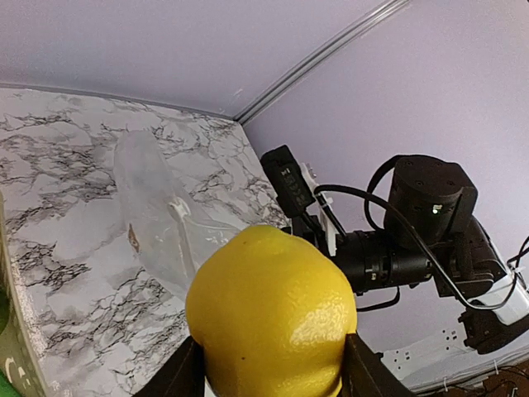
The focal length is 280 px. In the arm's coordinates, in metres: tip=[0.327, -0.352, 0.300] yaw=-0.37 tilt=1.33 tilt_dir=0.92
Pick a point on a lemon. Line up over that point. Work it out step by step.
Lemon: at (270, 310)
Going straight down, the gripper lands at: (272, 349)
Offset right in the picture ≈ -0.022 m
Offset up in the picture ≈ 0.003 m
Picture right, in the arm's axes = (cos(yaw), sin(yaw)) = (cos(-0.37), sin(-0.37)) = (0.932, -0.362)
Picture up, in the arm's axes = (-sin(yaw), cos(yaw)) = (0.362, 0.932)
Move = offset right × picture right + offset up × picture up = -0.022 × (0.932, -0.362) + 0.003 × (0.362, 0.932) = (-0.019, 0.011) m
New position = tip + move = (0.327, -0.352) + (-0.019, 0.011) = (0.308, -0.341) m
Distance to move = √((-0.019)² + 0.011²) = 0.022 m
Lined up already (within 0.02 m)? 0.022 ≥ 0.02, so no
